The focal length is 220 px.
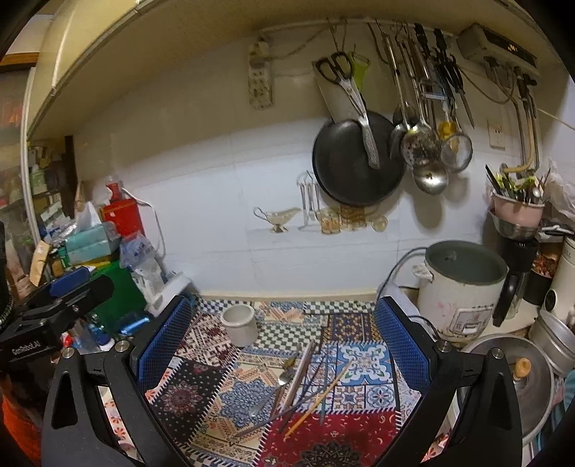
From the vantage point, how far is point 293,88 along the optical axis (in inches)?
19.04

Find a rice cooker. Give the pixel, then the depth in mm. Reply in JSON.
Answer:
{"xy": [463, 287], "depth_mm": 341}

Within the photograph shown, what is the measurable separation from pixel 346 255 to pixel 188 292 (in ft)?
1.867

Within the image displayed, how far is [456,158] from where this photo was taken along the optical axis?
1.290ft

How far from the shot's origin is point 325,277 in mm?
657

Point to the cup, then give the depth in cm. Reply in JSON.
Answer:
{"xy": [239, 325], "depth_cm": 51.4}

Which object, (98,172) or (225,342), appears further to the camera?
(98,172)

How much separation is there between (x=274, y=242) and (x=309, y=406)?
0.450 meters

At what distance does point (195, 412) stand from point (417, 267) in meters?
0.621

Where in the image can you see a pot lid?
(537, 388)

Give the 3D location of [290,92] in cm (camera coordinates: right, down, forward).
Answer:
(2.5, -37.6, 48.9)

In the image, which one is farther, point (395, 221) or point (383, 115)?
point (395, 221)

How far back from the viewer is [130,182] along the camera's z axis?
67.0 centimetres

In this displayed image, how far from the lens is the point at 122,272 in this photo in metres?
0.559

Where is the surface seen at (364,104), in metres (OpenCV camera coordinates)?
(0.182, -0.292, 0.398)

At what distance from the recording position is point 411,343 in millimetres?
70

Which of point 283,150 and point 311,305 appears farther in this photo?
point 311,305

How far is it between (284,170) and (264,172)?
0.182 feet

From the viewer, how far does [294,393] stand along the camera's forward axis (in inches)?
15.29

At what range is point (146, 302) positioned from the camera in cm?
62.7
